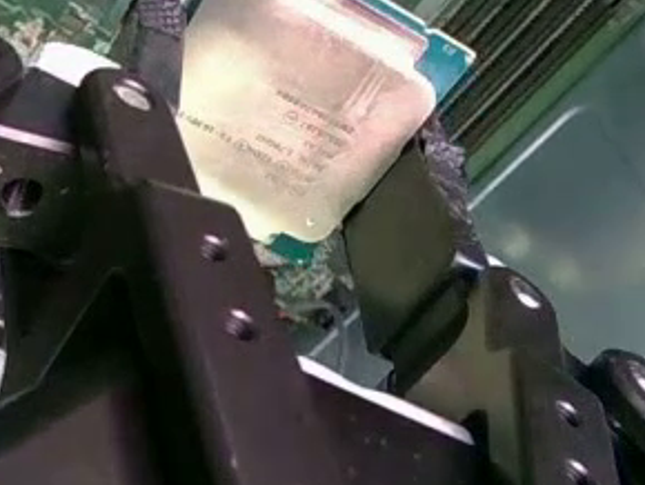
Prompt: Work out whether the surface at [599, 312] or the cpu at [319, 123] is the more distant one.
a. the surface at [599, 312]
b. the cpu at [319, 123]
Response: a

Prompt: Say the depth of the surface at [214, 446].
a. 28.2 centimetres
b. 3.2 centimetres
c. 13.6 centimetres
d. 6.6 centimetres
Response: d

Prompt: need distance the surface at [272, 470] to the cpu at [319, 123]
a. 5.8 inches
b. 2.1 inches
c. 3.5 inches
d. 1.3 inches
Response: c

